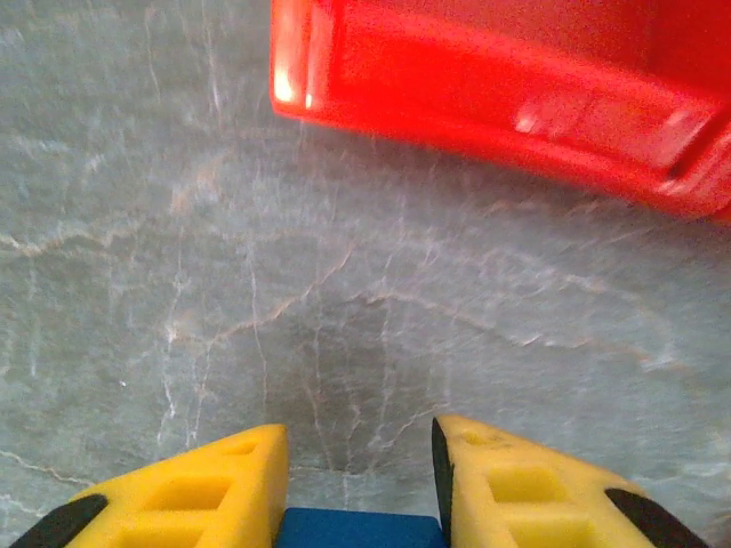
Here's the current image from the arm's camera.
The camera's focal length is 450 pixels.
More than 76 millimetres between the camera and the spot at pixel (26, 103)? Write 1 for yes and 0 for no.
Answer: 1
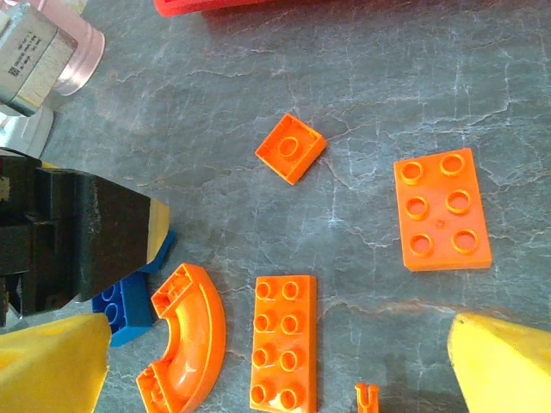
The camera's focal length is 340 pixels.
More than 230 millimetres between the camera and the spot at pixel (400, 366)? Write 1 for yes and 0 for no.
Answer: 0
